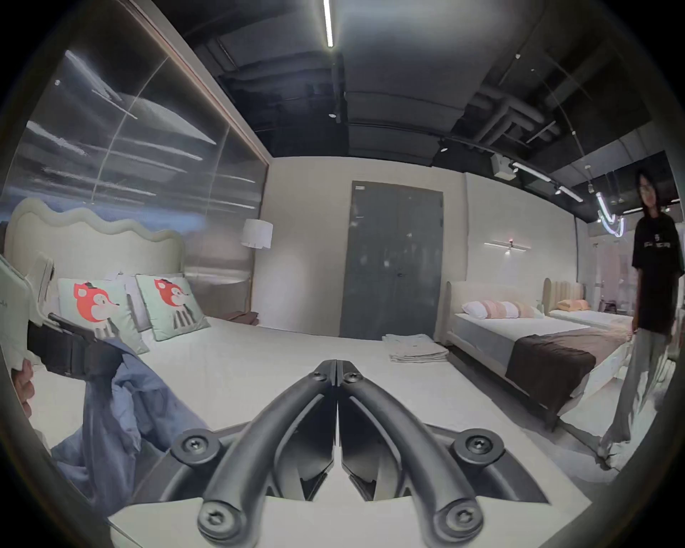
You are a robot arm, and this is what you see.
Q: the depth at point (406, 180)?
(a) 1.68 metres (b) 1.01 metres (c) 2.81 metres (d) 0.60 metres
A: c
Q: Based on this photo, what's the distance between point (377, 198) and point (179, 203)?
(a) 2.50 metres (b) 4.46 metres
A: a
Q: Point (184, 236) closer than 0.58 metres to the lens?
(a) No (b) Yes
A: a
